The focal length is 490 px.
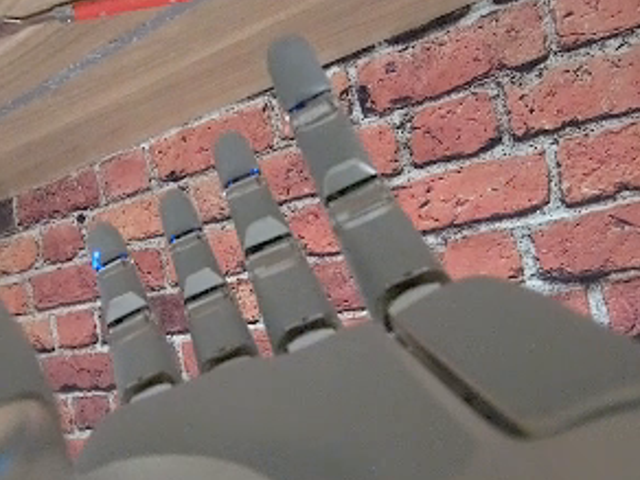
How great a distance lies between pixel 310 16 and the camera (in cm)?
48.3

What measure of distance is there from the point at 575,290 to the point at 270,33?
391 millimetres

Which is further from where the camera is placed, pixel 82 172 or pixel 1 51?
pixel 82 172

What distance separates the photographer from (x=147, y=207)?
2.279ft

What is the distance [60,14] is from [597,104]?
513mm

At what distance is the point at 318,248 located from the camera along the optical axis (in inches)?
25.26

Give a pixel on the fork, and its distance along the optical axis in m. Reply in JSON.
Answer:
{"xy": [75, 7], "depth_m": 0.314}

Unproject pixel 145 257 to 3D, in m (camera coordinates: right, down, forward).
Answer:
(-0.264, 0.024, 0.704)

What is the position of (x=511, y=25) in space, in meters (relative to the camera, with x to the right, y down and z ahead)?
(0.183, -0.203, 0.588)

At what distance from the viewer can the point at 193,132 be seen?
0.669 metres

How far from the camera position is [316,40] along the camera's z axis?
54.8 centimetres

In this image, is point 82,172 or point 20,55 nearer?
point 20,55

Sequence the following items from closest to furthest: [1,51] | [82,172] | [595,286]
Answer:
[1,51]
[595,286]
[82,172]

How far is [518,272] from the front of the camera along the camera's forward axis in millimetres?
602

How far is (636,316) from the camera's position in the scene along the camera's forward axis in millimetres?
586

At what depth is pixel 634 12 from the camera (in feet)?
1.879

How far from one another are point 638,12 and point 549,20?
2.68 inches

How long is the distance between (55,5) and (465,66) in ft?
1.434
